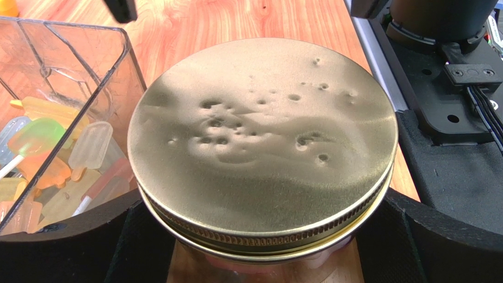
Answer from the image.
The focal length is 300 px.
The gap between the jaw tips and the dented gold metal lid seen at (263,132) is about 2.6 inches.
